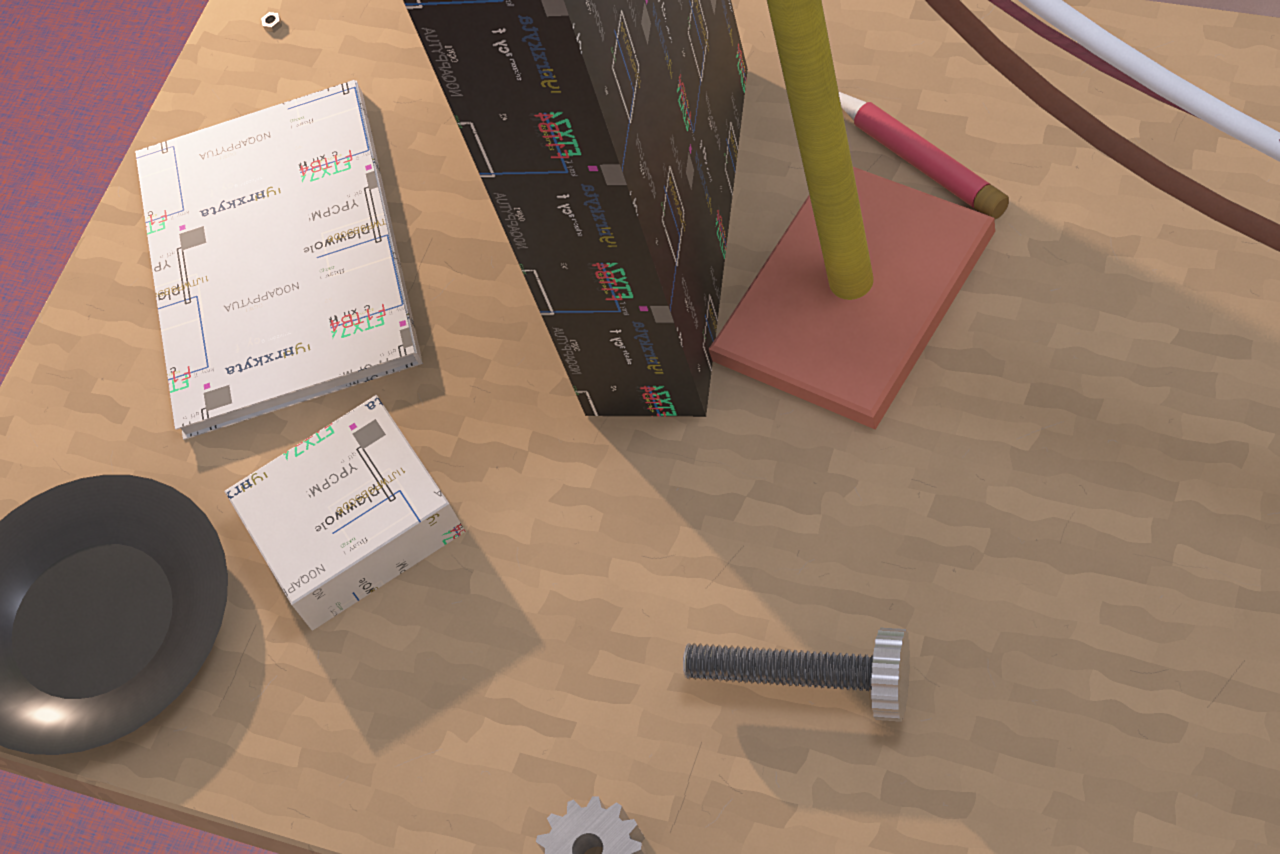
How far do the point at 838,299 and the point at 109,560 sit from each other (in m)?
0.37

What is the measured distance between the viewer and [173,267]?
1.08 metres

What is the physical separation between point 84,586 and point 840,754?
14.58 inches

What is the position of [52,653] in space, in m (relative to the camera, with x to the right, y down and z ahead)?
(-0.274, 0.106, 0.990)

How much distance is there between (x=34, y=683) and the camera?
98.4 centimetres

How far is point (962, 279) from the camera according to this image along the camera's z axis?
3.249 feet

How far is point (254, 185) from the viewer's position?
3.605 feet

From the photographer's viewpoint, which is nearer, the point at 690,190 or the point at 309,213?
the point at 690,190

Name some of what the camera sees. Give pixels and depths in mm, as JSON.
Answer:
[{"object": "box", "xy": [344, 512], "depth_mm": 967}, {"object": "book", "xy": [274, 260], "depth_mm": 1072}]

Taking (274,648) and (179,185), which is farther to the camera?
(179,185)

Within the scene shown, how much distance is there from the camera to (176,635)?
97.7 cm

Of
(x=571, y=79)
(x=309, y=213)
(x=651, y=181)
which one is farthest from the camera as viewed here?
(x=309, y=213)

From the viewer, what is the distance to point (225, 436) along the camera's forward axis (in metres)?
1.04

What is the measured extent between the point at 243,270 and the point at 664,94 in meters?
0.28

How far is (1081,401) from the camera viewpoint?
3.129 ft

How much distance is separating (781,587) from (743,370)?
0.11 meters

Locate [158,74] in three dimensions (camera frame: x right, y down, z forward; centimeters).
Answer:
(-50.5, -37.0, 222.6)

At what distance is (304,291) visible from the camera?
1.06m
